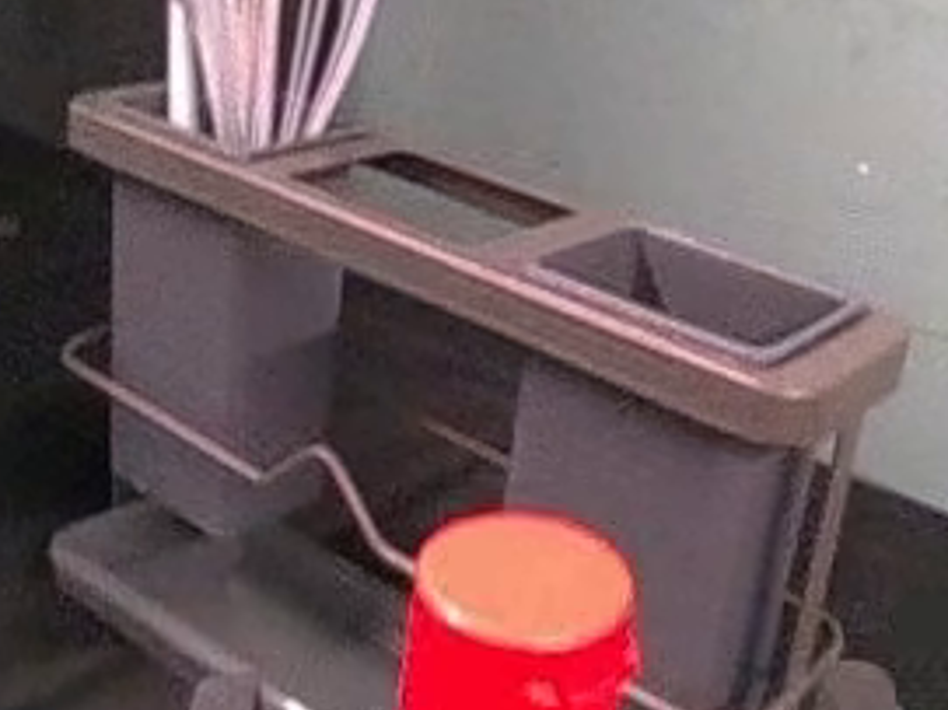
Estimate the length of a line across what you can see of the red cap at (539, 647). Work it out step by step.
Physical size ≈ 2.8 cm
Endpoints: (407, 647), (634, 647)
Size in pixels = 634 − 407 = 227 px
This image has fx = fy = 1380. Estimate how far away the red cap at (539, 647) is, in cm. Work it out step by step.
Distance = focal length × physical size ÷ size in pixels = 1380 × 2.8 ÷ 227 = 17.0 cm
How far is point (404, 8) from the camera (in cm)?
104.6
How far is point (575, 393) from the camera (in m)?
0.305
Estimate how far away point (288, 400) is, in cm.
40.5
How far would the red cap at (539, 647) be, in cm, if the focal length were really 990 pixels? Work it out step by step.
Distance = focal length × physical size ÷ size in pixels = 990 × 2.8 ÷ 227 = 12.2 cm
